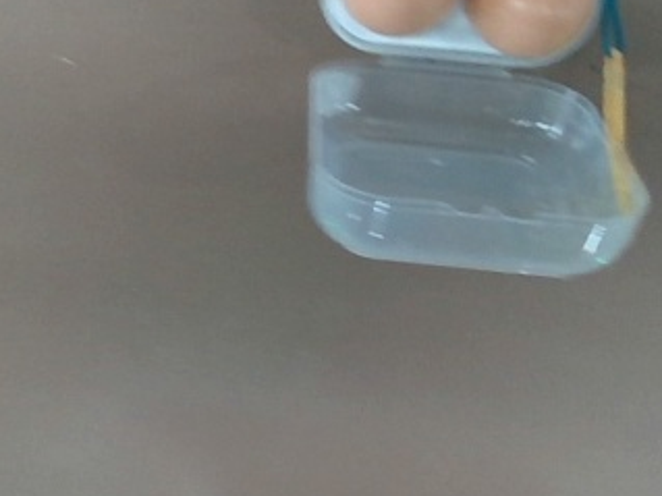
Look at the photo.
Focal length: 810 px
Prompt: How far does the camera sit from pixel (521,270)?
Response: Close to 10 in.

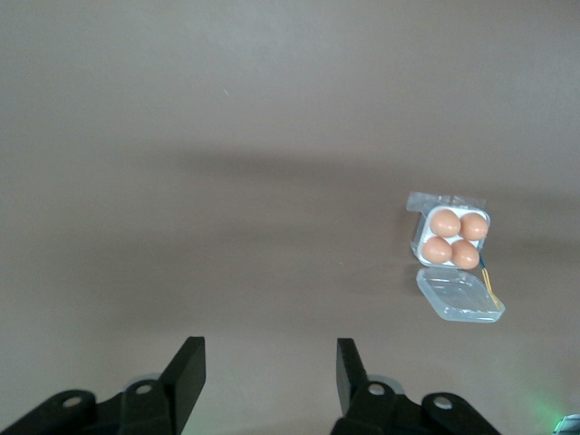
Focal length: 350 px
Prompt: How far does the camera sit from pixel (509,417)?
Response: Close to 30 in.

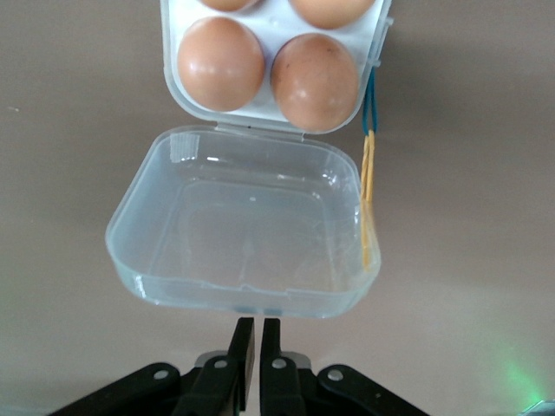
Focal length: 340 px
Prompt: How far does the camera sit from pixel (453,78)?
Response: Close to 8 in.

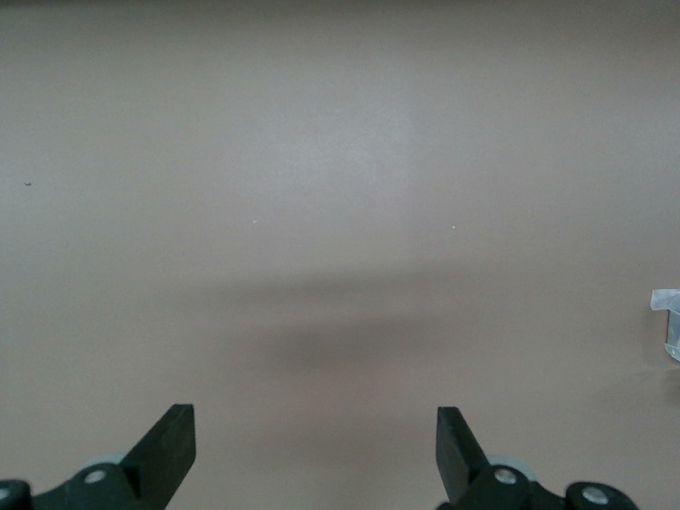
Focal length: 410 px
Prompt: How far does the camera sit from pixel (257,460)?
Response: Close to 24 in.

